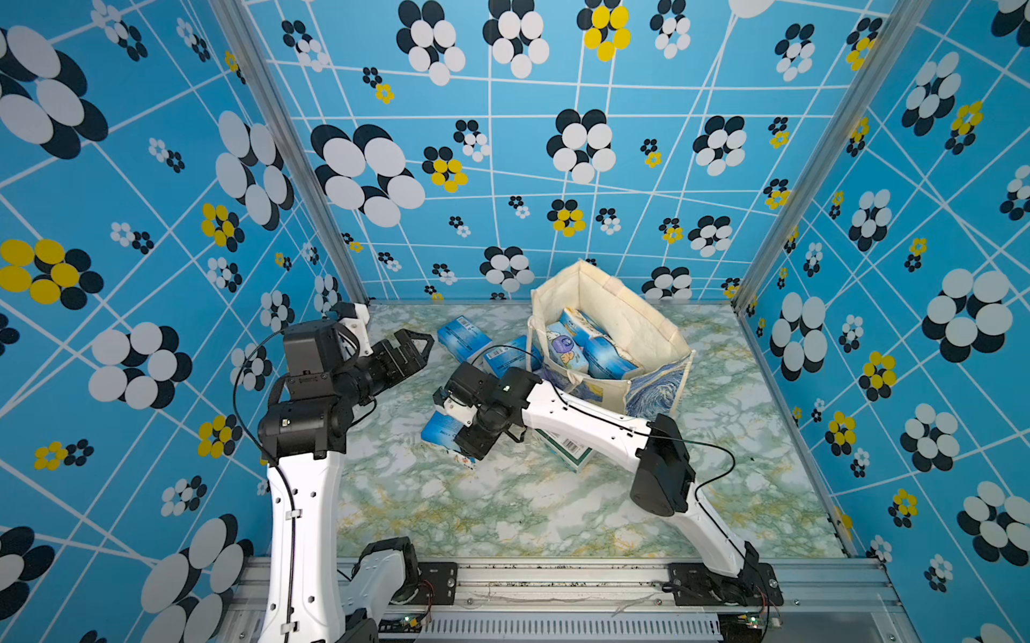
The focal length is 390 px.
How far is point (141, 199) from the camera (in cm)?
56.3
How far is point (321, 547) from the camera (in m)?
0.394
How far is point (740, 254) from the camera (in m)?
1.132
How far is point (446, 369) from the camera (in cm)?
107.2
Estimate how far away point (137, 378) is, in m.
0.559
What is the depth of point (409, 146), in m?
0.906
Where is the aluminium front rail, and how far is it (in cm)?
(492, 586), 76.4 cm
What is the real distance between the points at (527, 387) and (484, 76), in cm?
64.9
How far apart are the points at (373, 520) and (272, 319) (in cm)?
48.0
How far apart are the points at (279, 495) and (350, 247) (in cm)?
86.3
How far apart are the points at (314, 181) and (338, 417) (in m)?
0.749
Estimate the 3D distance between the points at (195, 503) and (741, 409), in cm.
114.7
